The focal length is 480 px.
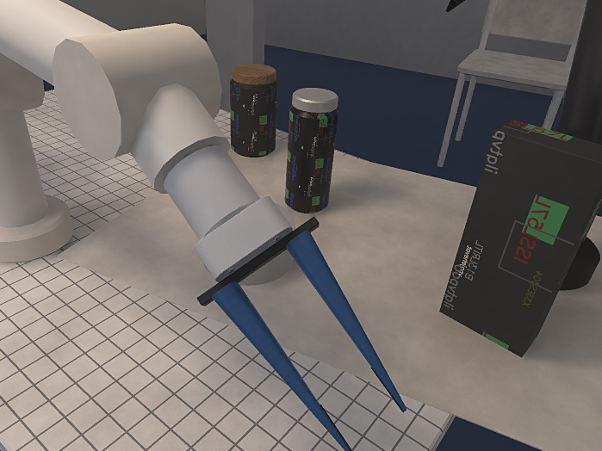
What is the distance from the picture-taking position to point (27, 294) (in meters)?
0.479

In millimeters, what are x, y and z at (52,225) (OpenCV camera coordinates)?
(-276, -1, 526)

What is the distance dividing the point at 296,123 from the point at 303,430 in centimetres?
35.1

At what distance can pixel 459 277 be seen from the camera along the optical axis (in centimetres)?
46.7

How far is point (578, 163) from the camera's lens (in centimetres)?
36.1

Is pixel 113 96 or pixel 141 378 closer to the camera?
pixel 113 96

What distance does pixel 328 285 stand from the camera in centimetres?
29.4

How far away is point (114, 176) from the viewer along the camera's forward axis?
0.704 meters

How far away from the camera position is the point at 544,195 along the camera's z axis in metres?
0.386

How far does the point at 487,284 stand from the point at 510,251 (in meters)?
0.042

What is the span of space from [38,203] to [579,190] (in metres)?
0.521

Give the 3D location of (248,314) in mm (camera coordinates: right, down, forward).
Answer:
(-32, 54, 290)

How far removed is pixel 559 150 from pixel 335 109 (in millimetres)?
282

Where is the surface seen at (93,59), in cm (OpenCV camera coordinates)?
(-12.3, -9.8, 28.3)

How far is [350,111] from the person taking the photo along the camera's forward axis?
9.451 ft

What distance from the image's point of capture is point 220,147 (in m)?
0.316

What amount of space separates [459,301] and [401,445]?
0.535 ft

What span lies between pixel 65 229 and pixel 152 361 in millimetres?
221

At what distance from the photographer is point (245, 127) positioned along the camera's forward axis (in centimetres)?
75.3
